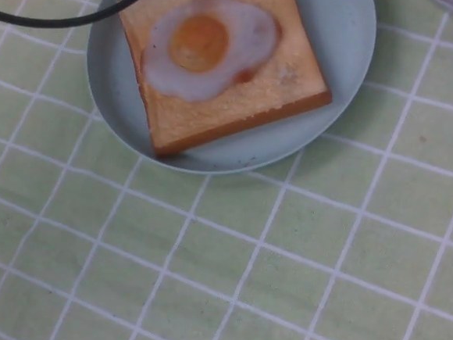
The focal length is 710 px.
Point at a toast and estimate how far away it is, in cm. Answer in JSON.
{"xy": [284, 90], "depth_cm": 43.5}
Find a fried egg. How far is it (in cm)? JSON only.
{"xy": [215, 35], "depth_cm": 45.6}
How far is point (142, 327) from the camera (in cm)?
43.7
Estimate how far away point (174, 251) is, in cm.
44.6
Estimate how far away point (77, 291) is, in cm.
45.6
